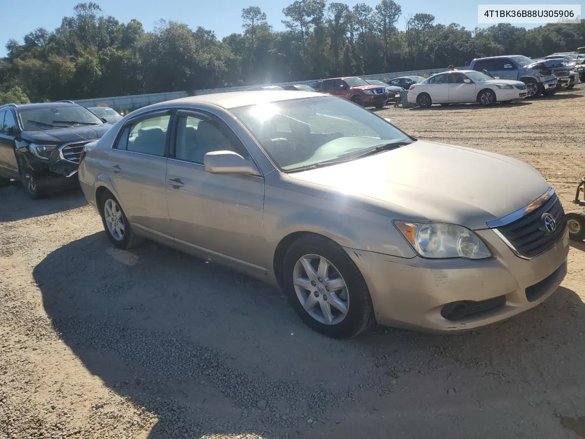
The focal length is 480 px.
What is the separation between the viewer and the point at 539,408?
262cm

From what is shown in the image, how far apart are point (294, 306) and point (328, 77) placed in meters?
71.4

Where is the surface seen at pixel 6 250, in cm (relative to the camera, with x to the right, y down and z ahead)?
(-368, 40, 617)

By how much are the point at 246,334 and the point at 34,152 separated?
22.0 ft

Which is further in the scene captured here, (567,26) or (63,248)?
(567,26)

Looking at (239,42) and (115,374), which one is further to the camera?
(239,42)

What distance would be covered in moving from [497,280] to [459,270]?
0.25 metres

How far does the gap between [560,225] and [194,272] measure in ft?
10.9

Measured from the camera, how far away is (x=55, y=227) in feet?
23.1

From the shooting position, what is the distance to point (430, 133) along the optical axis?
42.9ft

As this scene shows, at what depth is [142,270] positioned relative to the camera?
200 inches

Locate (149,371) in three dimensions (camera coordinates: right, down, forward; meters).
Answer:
(-0.99, 1.05, 3.33)

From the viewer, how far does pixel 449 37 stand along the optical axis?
7312cm

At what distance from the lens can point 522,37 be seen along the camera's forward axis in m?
73.4

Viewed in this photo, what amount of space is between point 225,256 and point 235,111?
48.6 inches

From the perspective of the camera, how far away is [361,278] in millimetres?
3090

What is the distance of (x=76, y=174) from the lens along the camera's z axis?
8.67m

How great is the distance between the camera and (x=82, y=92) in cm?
5875

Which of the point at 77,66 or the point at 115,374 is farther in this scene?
the point at 77,66

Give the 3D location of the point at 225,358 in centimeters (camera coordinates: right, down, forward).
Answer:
(-47, 98, 339)

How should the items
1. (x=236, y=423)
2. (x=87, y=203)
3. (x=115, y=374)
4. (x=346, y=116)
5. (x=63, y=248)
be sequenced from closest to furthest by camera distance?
(x=236, y=423), (x=115, y=374), (x=346, y=116), (x=63, y=248), (x=87, y=203)

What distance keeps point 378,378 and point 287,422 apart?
652 millimetres

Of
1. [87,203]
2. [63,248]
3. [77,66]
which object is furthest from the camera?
[77,66]
